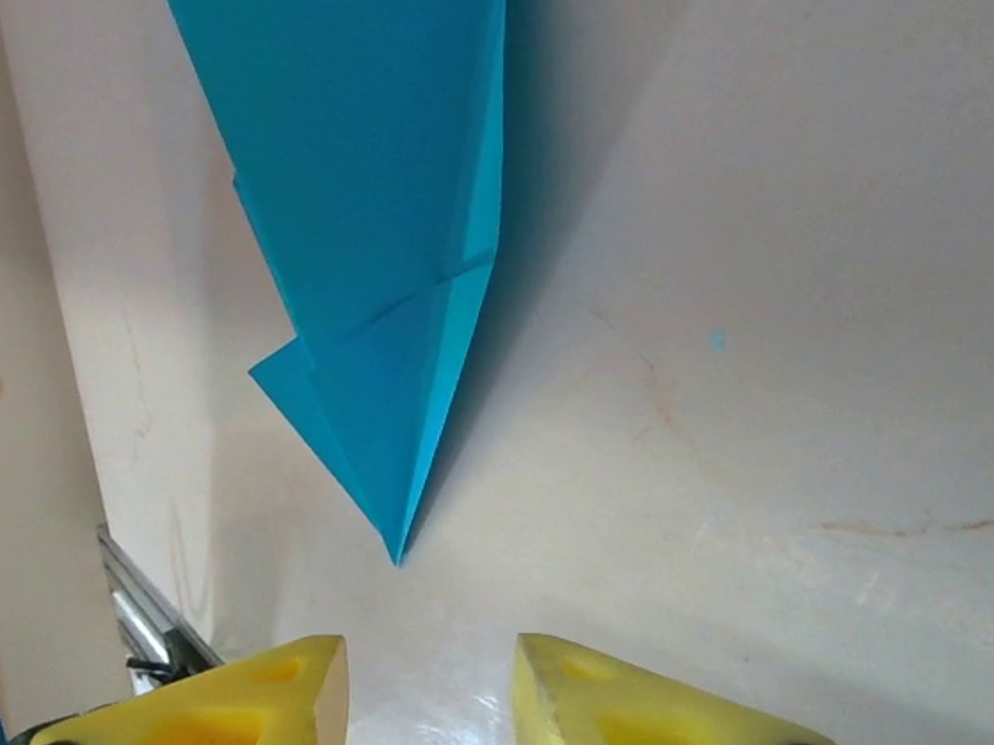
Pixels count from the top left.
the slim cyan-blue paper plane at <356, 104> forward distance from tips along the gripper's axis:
98mm
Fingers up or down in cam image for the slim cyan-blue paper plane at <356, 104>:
up
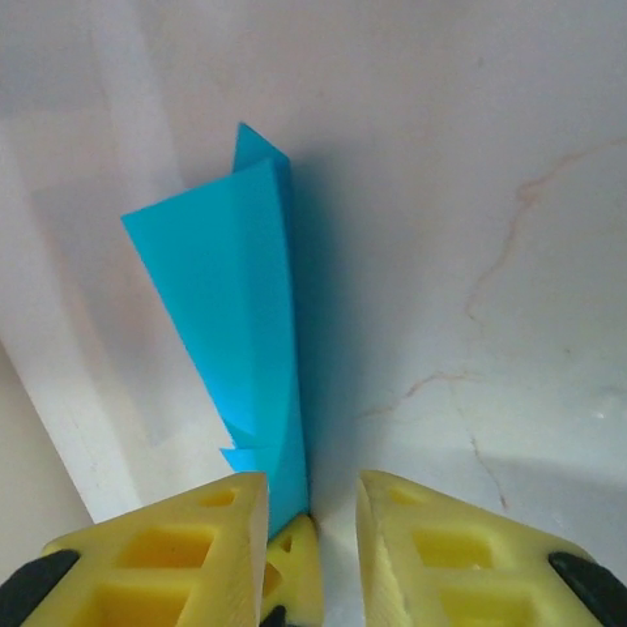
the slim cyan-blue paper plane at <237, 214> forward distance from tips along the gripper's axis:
71mm
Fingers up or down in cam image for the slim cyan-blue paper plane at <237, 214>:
up
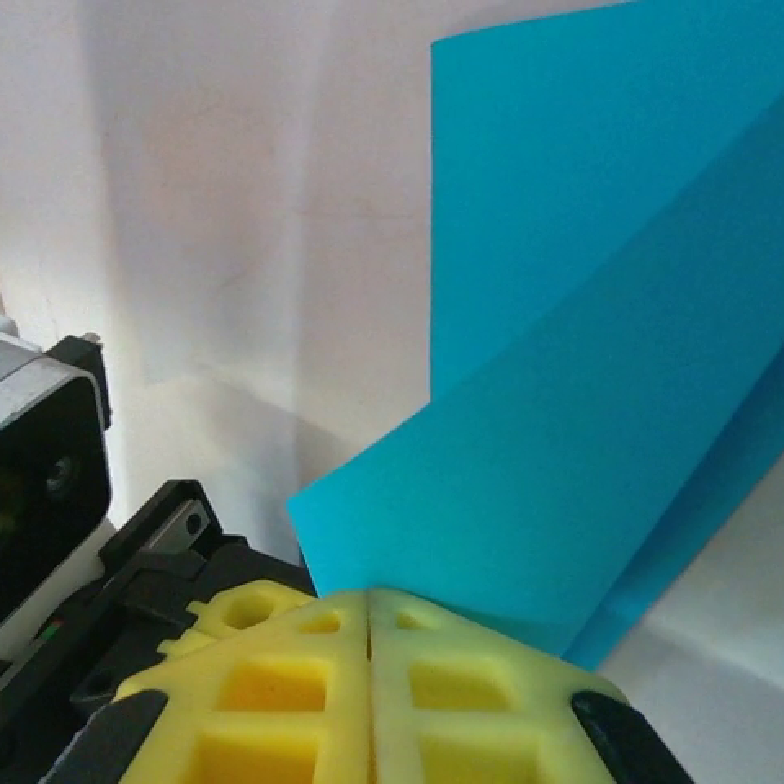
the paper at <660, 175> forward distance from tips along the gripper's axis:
14mm
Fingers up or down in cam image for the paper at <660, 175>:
up
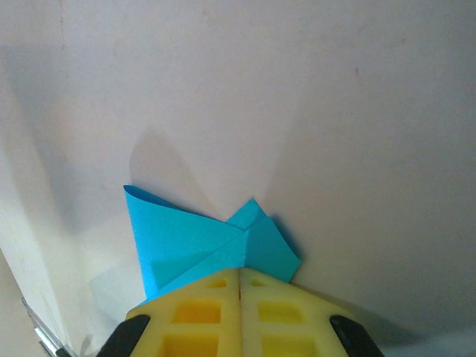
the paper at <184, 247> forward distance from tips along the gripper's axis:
17mm
